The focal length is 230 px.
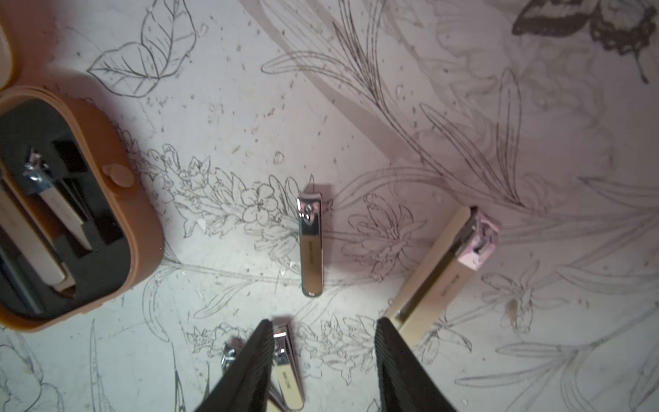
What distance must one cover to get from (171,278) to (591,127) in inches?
9.36

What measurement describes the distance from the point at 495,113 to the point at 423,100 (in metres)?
0.036

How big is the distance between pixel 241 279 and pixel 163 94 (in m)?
0.105

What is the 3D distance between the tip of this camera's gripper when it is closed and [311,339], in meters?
0.052

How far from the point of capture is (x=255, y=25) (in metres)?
0.116

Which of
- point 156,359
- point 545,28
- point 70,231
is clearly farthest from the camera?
point 156,359

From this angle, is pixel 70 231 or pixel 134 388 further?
pixel 134 388

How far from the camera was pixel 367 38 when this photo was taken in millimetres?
113

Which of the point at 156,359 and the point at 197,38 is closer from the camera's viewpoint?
the point at 197,38

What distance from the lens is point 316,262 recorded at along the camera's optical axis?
0.124 meters

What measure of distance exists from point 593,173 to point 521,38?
0.072 metres

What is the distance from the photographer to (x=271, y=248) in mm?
133

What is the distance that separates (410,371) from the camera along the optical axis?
6.7 centimetres

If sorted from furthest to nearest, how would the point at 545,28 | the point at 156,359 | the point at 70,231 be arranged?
1. the point at 156,359
2. the point at 70,231
3. the point at 545,28

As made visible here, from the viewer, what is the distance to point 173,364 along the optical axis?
14.9cm

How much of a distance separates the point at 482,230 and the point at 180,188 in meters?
0.159

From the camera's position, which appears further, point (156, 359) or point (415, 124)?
point (156, 359)

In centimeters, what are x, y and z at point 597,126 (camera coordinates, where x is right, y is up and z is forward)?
(13.3, 3.4, 11.2)

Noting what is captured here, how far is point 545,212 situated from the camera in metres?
0.119

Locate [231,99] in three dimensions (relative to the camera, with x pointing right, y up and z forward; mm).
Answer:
(-49, 50, 122)

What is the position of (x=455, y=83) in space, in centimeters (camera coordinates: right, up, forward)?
(6.4, 5.4, 11.3)

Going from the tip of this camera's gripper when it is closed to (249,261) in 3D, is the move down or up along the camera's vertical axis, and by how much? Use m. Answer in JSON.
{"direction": "up", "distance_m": 0.018}

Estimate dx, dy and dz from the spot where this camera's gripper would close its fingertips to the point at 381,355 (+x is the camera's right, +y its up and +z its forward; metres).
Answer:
(0.021, -0.004, -0.008)

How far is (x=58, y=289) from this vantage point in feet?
0.441

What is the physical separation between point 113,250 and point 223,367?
0.301ft

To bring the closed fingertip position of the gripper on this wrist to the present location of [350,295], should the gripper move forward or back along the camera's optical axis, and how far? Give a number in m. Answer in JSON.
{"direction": "forward", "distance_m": 0.038}

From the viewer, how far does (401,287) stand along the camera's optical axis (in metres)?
0.131
